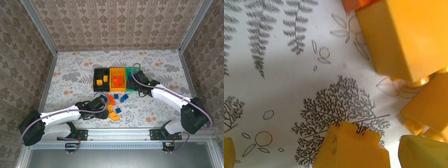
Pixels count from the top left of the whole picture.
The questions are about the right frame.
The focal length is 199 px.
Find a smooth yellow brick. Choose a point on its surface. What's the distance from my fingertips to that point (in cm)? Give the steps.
Where the fingertips would meet: pixel (316, 145), depth ≈ 9.4 cm
Smooth yellow brick: pixel (351, 164), depth ≈ 9.0 cm
Forward = object depth − fingertip depth = 9.0 − 9.4 = -0.4 cm
Right of the fingertips ≈ 1.6 cm
Down from the fingertips ≈ 0.8 cm
Total distance = √(forward² + right² + down²) = √((-0.4)² + 1.6² + 0.8²) = 1.8 cm
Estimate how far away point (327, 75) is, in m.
0.111
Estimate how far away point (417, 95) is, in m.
0.123
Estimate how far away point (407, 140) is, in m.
0.086
